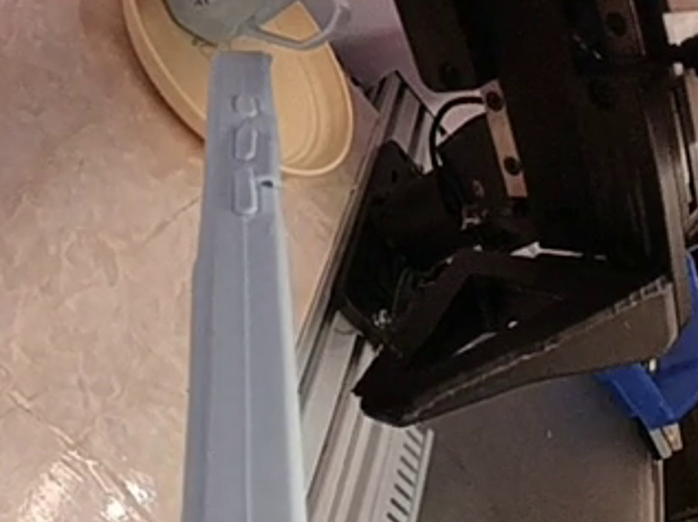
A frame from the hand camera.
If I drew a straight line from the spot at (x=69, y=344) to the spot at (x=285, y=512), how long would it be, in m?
0.282 m
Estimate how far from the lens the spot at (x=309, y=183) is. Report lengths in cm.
53.0 cm
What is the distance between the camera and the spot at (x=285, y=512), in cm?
7.0 cm
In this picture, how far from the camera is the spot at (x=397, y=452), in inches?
18.9 in
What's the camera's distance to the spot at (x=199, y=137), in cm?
45.7 cm
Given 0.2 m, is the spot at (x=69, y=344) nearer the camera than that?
no
